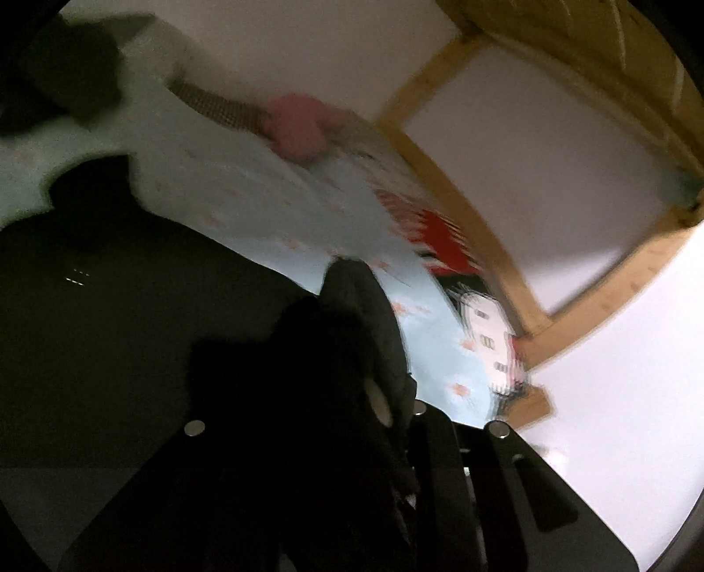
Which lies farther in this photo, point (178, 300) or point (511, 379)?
point (511, 379)

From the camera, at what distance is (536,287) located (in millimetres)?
654

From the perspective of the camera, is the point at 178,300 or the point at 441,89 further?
the point at 441,89

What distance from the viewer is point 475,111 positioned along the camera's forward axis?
2.558 feet

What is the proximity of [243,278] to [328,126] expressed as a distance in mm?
596

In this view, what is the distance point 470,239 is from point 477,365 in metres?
0.462

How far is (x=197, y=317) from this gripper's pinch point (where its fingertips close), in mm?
212

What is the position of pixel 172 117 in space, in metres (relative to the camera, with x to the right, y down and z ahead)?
(-0.382, -0.380, 0.400)

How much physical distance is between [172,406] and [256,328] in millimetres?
136

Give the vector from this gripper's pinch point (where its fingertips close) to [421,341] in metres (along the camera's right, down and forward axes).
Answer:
(0.131, 0.052, 0.348)

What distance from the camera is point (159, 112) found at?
1.150ft

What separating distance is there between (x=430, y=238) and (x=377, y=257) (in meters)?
0.157

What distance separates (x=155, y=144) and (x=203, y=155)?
0.146m

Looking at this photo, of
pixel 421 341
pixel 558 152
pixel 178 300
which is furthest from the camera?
pixel 558 152

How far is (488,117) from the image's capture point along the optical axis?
747 mm

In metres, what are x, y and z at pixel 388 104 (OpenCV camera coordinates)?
(0.178, -0.864, 1.022)

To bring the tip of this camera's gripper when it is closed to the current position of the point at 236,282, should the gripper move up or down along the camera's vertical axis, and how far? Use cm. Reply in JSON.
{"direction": "up", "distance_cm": 4.9}

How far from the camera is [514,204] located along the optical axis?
0.704 m

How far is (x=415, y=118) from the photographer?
975mm

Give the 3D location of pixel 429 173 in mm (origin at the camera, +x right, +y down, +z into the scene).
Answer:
(293, -438, 897)

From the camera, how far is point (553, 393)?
58.7cm

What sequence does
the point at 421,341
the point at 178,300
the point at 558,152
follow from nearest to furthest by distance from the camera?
1. the point at 178,300
2. the point at 421,341
3. the point at 558,152

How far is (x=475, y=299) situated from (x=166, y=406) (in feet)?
1.976

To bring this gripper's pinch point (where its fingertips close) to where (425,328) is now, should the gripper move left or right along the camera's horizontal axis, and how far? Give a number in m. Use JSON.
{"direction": "right", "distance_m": 0.142}

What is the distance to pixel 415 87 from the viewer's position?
3.032 ft

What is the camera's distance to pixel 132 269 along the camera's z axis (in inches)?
9.23

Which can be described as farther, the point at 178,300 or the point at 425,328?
the point at 425,328
